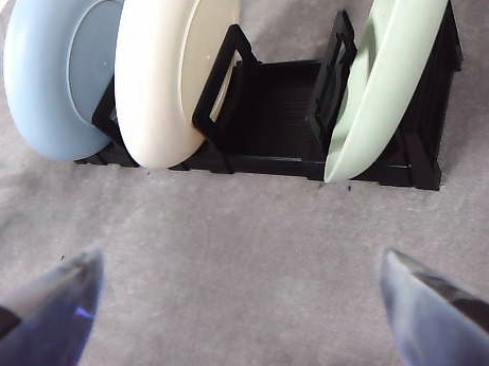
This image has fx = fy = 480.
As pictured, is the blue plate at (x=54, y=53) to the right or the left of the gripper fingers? left
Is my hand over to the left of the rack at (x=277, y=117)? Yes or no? Yes.
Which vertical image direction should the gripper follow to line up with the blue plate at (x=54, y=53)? up
